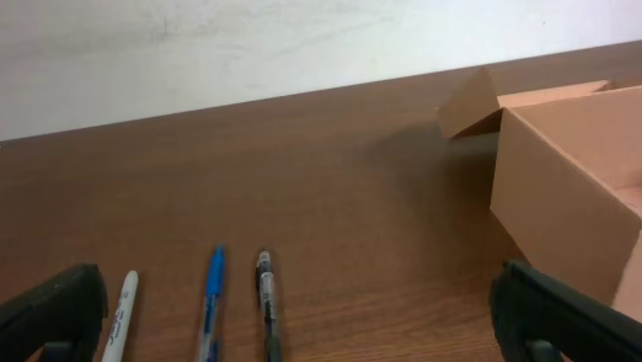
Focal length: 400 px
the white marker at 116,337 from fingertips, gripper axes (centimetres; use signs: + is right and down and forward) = (-13.1, 17.3, 11.7)
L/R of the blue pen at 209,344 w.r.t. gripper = left
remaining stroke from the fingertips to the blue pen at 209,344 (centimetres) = 11.0
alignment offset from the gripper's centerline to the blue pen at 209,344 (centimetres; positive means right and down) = (-6.4, 16.9)
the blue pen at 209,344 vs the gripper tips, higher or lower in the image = lower
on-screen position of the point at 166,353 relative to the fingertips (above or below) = below
